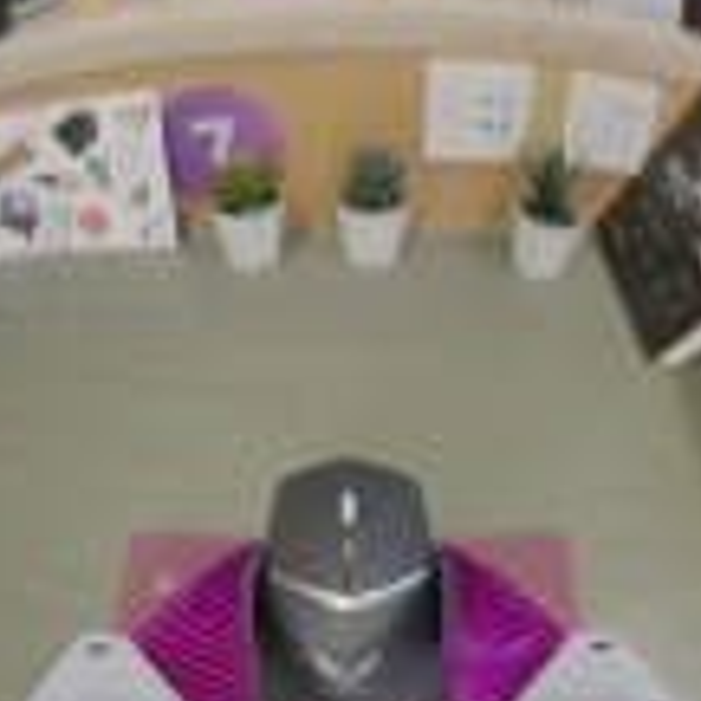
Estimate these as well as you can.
<question>Figure out whether pixel (x=100, y=120) or pixel (x=210, y=470) is nearer the camera.</question>
<answer>pixel (x=210, y=470)</answer>
<question>What's the range from the camera to pixel (x=580, y=606), in inches?</question>
<answer>11.2 inches</answer>
<question>Depth to pixel (x=327, y=3), please. Measure in inches.</question>
<answer>14.9 inches</answer>
<question>For the log: distance between pixel (x=29, y=613) and pixel (x=327, y=3), in inches?</question>
<answer>18.7 inches</answer>
<question>For this image, determine the depth of pixel (x=29, y=249). Measure in inches.</question>
<answer>20.4 inches</answer>
